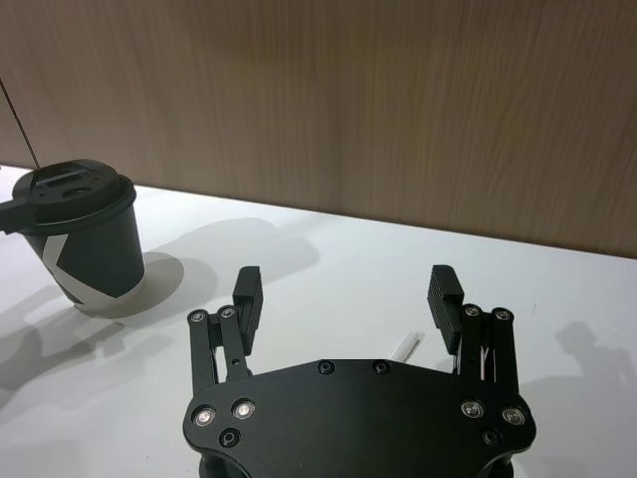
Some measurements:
Comparing how far the spot at x=124, y=432 and the spot at x=360, y=177 are from the camera, the farther is the spot at x=360, y=177.
For the spot at x=504, y=117 versus the spot at x=490, y=346, the deeper object is the spot at x=504, y=117.
The estimated depth of the spot at x=174, y=111 from the camera is 0.457m.
The direct distance between the spot at x=124, y=432 and the spot at x=174, y=111 works out to 0.347m.
Straight-line distance, the spot at x=175, y=345 to the spot at x=603, y=218: 0.397m.
The distance from the camera to the spot at x=175, y=345 comes out to 0.314m.
The camera sees the spot at x=603, y=218 at a depth of 0.360m.
